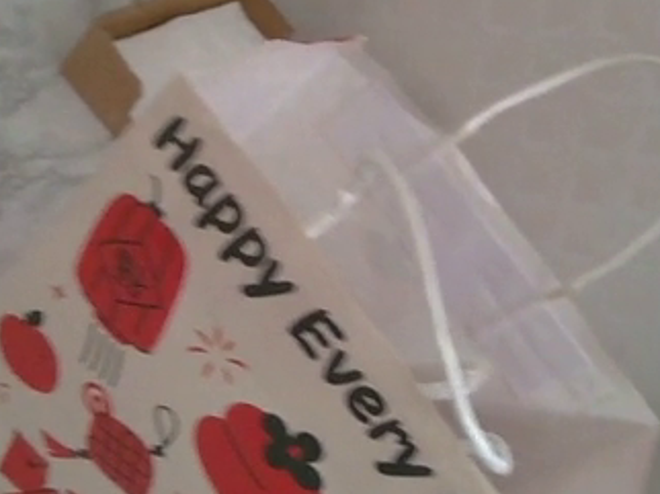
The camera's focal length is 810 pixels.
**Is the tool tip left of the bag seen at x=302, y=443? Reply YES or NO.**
NO

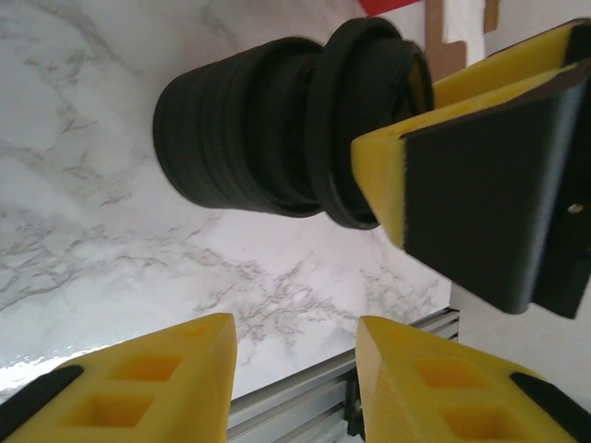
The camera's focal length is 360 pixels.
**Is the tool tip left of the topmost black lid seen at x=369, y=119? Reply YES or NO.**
YES

